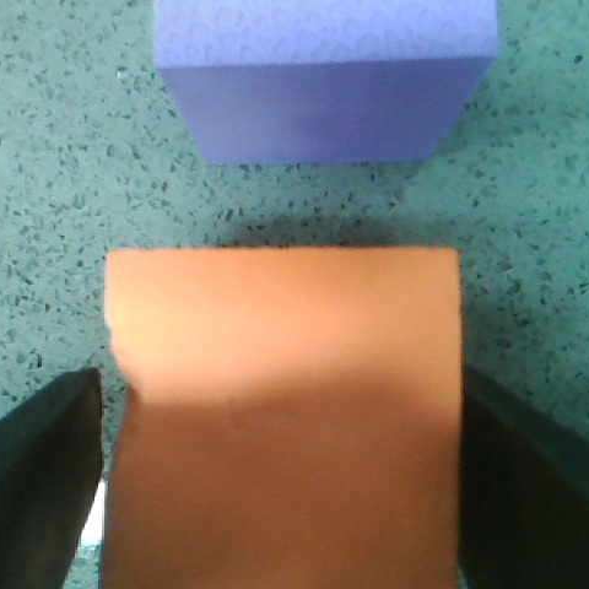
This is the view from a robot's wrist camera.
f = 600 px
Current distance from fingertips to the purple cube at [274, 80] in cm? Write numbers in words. seven centimetres
